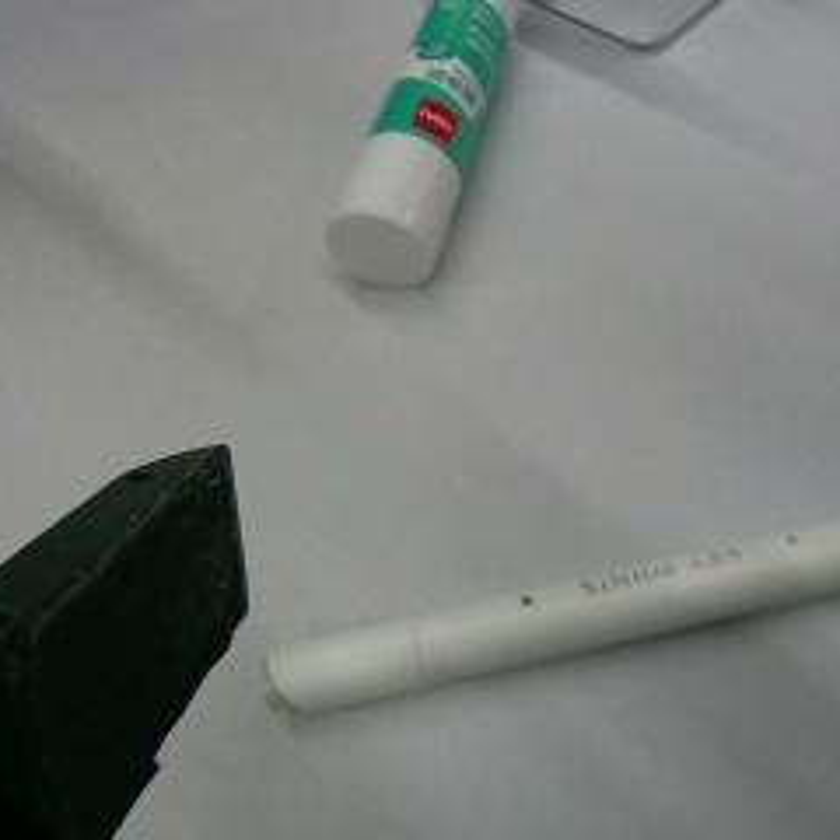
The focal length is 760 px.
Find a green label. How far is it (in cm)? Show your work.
Pixel: (442, 92)
Opposite edges: (412, 60), (488, 95)
Size in the image = sqrt((488 - 412)^2 + (95 - 60)^2) = 84 px
True size: about 2.0 cm
Depth = focal length * true size / size in the image = 760 * 2.0 / 84 = 18.1 cm
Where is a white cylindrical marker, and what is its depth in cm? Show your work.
Pixel: (400, 197)
Opposite edges: (380, 118), (472, 152)
Size in the image = sqrt((472 - 380)^2 + (152 - 118)^2) = 98 px
True size: about 2.3 cm
Depth = focal length * true size / size in the image = 760 * 2.3 / 98 = 17.8 cm
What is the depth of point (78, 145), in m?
0.23
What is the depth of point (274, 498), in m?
0.16
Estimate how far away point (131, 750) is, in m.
0.07
